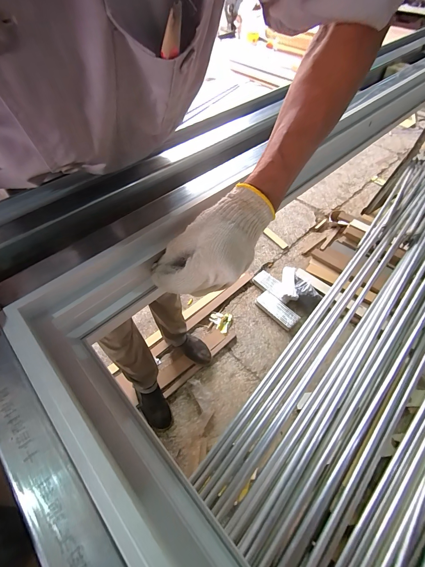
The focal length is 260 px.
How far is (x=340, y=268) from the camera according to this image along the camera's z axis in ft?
4.683

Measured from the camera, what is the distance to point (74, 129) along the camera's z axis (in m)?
0.209

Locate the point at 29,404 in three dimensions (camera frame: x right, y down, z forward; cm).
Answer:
(-13.9, 9.2, 19.9)

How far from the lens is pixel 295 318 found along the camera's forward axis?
1.331 meters

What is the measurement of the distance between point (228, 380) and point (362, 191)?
1812 mm

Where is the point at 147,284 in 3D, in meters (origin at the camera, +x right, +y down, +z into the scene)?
(-0.082, 0.002, 0.330)

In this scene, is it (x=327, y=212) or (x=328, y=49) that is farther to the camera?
(x=327, y=212)

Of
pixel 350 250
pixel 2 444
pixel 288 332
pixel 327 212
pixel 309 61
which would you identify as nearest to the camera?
pixel 2 444

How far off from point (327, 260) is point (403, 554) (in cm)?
122.9

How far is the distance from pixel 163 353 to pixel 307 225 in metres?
1.280

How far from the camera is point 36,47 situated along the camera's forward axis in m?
0.155

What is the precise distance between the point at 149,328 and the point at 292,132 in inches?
46.87

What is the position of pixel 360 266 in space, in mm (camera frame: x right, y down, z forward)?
(750, -88, 1323)

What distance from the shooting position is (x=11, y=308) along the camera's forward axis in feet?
0.770

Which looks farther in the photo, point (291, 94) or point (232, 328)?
point (232, 328)

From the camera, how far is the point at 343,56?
10.15 inches

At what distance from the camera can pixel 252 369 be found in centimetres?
119.2

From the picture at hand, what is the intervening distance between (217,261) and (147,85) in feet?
0.522

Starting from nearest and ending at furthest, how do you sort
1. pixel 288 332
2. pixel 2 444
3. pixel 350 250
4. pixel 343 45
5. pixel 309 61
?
pixel 2 444, pixel 343 45, pixel 309 61, pixel 288 332, pixel 350 250

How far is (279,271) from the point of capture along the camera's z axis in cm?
157.2

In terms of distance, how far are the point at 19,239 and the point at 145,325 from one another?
1050 mm

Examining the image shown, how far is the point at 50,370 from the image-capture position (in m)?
0.204
